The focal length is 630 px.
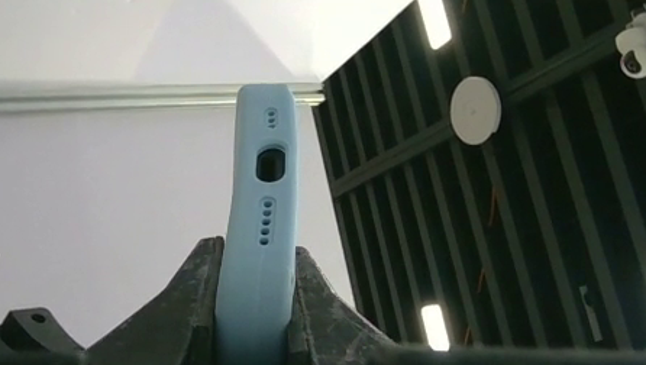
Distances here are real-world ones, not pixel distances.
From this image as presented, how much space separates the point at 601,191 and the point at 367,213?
120.8cm

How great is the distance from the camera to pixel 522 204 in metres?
2.226

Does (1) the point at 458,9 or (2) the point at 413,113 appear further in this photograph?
(2) the point at 413,113

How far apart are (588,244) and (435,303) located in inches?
31.66

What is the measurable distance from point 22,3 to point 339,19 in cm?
43.7

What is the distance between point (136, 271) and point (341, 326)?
0.864m

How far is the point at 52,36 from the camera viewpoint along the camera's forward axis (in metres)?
0.751

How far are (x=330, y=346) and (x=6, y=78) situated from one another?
87.4 centimetres

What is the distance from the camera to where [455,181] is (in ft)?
8.256

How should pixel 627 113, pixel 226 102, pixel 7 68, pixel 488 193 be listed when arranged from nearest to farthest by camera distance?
pixel 7 68 < pixel 226 102 < pixel 627 113 < pixel 488 193

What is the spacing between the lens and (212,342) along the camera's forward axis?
0.096m

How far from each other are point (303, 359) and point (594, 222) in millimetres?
2047

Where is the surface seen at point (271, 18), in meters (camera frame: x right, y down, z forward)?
(-0.072, -0.225, 0.853)

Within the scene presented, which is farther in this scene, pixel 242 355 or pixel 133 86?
pixel 133 86

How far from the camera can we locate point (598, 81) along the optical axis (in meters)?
1.936

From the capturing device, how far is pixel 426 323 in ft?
8.804

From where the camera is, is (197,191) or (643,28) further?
(643,28)

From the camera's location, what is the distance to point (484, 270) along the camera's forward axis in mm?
2348

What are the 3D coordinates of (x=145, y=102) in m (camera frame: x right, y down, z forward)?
(-0.282, -0.127, 0.967)

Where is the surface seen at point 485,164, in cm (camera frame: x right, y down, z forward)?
(59.9, -6.8, 240.5)

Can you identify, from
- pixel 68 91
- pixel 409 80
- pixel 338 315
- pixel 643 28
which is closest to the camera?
pixel 338 315

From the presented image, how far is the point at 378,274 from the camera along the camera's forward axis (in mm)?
2984

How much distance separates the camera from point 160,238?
934 millimetres
